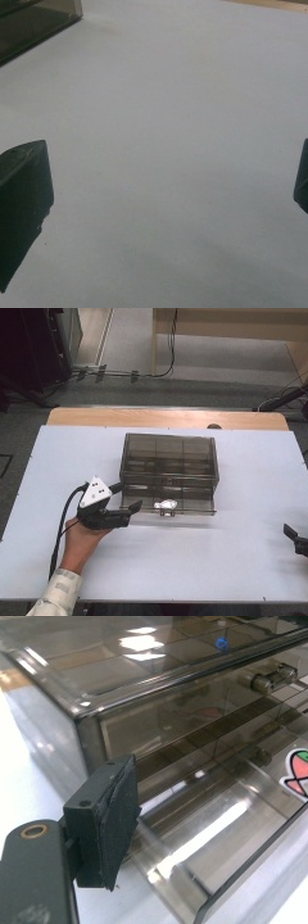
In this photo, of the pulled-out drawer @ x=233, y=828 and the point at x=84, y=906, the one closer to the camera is the point at x=84, y=906.
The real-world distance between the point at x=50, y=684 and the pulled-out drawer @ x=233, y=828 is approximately 5.3 inches.
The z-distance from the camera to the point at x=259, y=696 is 6.3 inches.
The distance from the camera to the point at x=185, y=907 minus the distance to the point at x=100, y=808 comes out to 1.5 inches.
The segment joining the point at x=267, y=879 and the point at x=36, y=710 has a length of 6.0 inches.
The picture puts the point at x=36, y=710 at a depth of 5.4 inches.
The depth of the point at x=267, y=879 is 6.2 inches.
